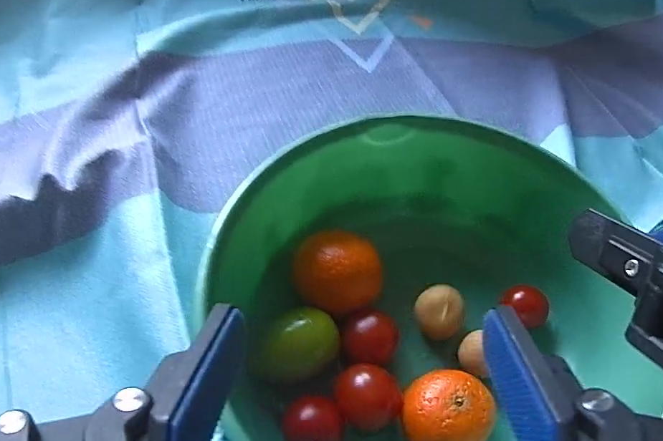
How wide is the green fruit, for grasping purposes?
Around 32 millimetres.
Tell me how far into the scene the red tomato at (369, 400) sits, measured from the camera.
Around 176 millimetres.
From the orange at (449, 409), how far is the green bowl at (457, 202)?
Around 127 millimetres.
